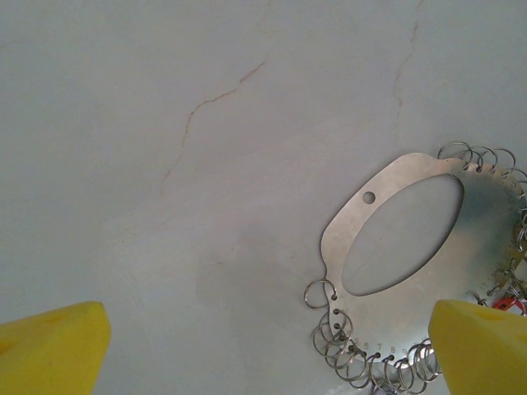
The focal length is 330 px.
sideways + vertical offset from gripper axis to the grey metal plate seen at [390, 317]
It's 8.6 cm to the right and 10.1 cm down.

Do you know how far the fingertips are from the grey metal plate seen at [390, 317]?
Close to 16.5 cm.

